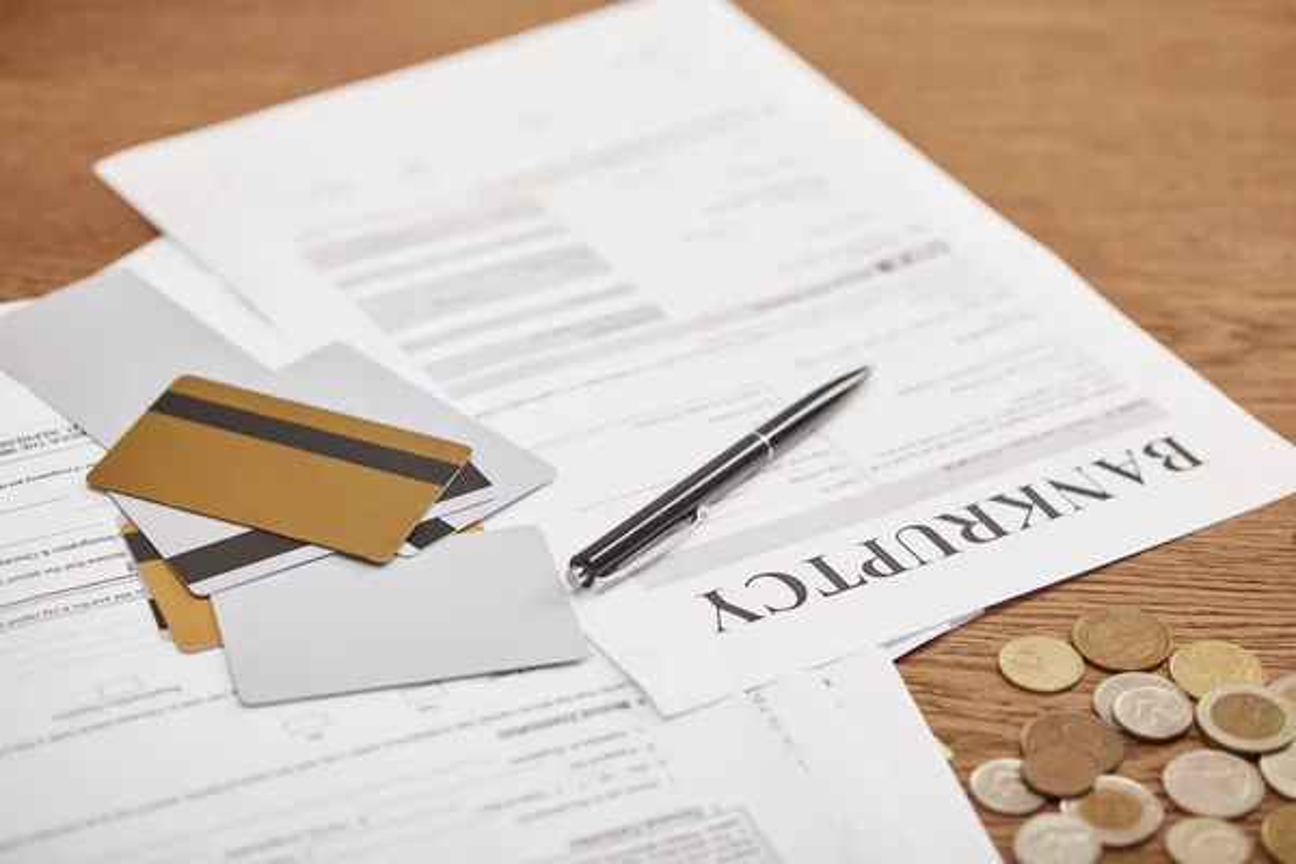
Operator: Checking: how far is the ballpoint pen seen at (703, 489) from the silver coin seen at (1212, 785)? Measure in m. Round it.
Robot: 0.15
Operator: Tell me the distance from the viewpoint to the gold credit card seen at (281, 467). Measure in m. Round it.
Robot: 0.68
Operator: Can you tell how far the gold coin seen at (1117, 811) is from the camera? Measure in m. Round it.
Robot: 0.61
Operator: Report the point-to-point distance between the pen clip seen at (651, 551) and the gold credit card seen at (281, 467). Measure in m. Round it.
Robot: 0.10
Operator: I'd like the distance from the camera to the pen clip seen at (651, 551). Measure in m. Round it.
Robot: 0.67
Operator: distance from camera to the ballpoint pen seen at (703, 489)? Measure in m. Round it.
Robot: 0.68
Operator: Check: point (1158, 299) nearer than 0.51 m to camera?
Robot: no
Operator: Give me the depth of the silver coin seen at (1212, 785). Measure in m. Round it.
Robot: 0.61
